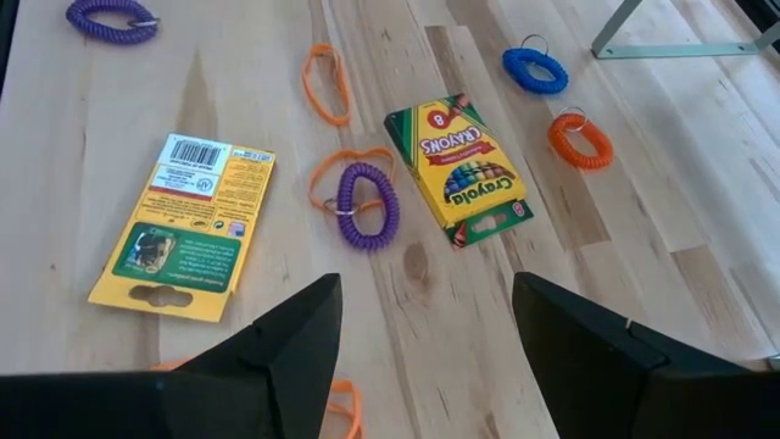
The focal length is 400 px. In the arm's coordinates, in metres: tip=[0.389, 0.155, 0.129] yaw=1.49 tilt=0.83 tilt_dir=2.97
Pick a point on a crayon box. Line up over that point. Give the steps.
Crayon box: at (469, 183)
Going straight down, the gripper lands at: (392, 352)
Gap right in the image ≈ 0.053 m
Gap up in the image ≈ 0.115 m
Image right, in the arm's axes = (cos(yaw), sin(yaw)) = (cos(1.49), sin(1.49)) = (0.081, 0.997)
Image up, in the arm's axes = (-sin(yaw), cos(yaw)) = (-0.997, 0.081)
Move = gap right × image right + gap up × image up = 0.053 × (0.081, 0.997) + 0.115 × (-0.997, 0.081) = (-0.110, 0.062) m
New position = tip + move = (0.389, 0.155) + (-0.110, 0.062) = (0.279, 0.217) m
Length of the move = √((-0.110)² + 0.062²) = 0.126 m
Lined up already (within 0.02 m)? 0.126 ≥ 0.02, so no
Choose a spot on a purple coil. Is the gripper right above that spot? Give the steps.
Purple coil: at (358, 170)
Going straight down, the gripper lands at: (392, 352)
Gap right in the image ≈ -0.026 m
Gap up in the image ≈ 0.112 m
Image right, in the arm's axes = (cos(yaw), sin(yaw)) = (cos(1.49), sin(1.49)) = (0.081, 0.997)
Image up, in the arm's axes = (-sin(yaw), cos(yaw)) = (-0.997, 0.081)
Move = gap right × image right + gap up × image up = -0.026 × (0.081, 0.997) + 0.112 × (-0.997, 0.081) = (-0.114, -0.017) m
New position = tip + move = (0.389, 0.155) + (-0.114, -0.017) = (0.275, 0.138) m
Length of the move = √((-0.114)² + (-0.017)²) = 0.115 m
Lined up (within 0.02 m)? 0.115 ≥ 0.02, so no
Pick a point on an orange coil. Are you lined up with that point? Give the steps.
Orange coil: at (569, 122)
Going straight down, the gripper lands at: (392, 352)
Gap right in the image ≈ 0.146 m
Gap up in the image ≈ 0.186 m
Image right, in the arm's axes = (cos(yaw), sin(yaw)) = (cos(1.49), sin(1.49)) = (0.081, 0.997)
Image up, in the arm's axes = (-sin(yaw), cos(yaw)) = (-0.997, 0.081)
Move = gap right × image right + gap up × image up = 0.146 × (0.081, 0.997) + 0.186 × (-0.997, 0.081) = (-0.174, 0.161) m
New position = tip + move = (0.389, 0.155) + (-0.174, 0.161) = (0.215, 0.316) m
Length of the move = √((-0.174)² + 0.161²) = 0.237 m
Lined up (within 0.02 m)? 0.237 ≥ 0.02, so no
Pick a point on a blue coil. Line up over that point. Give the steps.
Blue coil: at (518, 56)
Going straight down, the gripper lands at: (392, 352)
Gap right in the image ≈ 0.109 m
Gap up in the image ≈ 0.254 m
Image right, in the arm's axes = (cos(yaw), sin(yaw)) = (cos(1.49), sin(1.49)) = (0.081, 0.997)
Image up, in the arm's axes = (-sin(yaw), cos(yaw)) = (-0.997, 0.081)
Move = gap right × image right + gap up × image up = 0.109 × (0.081, 0.997) + 0.254 × (-0.997, 0.081) = (-0.244, 0.129) m
New position = tip + move = (0.389, 0.155) + (-0.244, 0.129) = (0.145, 0.284) m
Length of the move = √((-0.244)² + 0.129²) = 0.276 m
Lined up already (within 0.02 m)? 0.276 ≥ 0.02, so no
